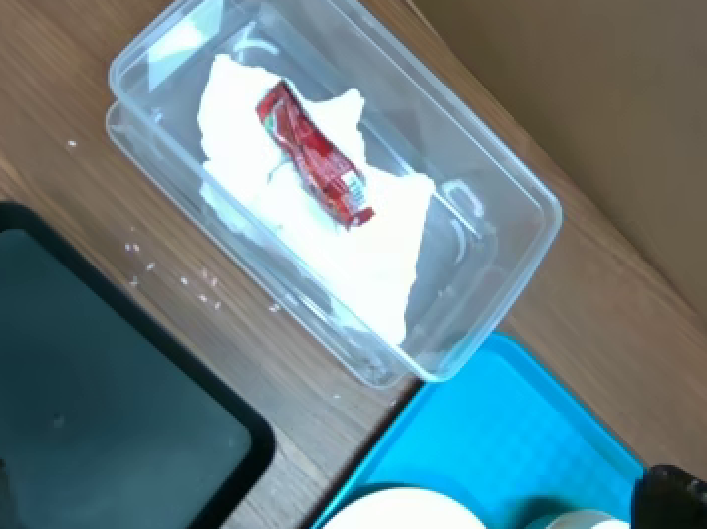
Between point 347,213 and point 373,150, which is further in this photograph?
point 373,150

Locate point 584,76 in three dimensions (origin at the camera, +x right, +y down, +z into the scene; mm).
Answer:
(200, -163, 566)

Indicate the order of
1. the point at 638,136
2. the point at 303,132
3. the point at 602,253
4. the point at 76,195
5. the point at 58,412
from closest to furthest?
the point at 58,412, the point at 76,195, the point at 303,132, the point at 638,136, the point at 602,253

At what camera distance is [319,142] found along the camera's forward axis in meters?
0.533

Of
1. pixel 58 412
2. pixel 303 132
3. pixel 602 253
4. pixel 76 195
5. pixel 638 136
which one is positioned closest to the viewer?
pixel 58 412

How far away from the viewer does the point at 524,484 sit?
1.880 feet

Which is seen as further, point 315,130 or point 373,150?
point 373,150

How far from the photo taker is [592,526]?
49.0 centimetres

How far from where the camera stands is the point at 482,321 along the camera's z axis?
0.483m

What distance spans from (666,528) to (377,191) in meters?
0.485

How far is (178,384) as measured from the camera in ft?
1.597

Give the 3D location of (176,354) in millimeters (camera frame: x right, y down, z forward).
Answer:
(-136, 69, 491)

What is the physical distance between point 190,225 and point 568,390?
1.230ft

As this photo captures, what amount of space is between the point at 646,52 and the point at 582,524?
369 mm

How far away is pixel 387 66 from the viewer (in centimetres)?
51.8

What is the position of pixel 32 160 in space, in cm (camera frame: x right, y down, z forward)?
(-24.6, -8.0, 48.5)

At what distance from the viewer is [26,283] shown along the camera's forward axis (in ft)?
1.519

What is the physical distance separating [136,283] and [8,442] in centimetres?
14.2

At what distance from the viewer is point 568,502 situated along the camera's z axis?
584 mm

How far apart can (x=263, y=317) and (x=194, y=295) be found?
59mm

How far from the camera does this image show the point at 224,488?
48.2cm

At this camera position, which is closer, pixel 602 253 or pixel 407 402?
pixel 407 402

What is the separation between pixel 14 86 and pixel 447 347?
1.292 ft
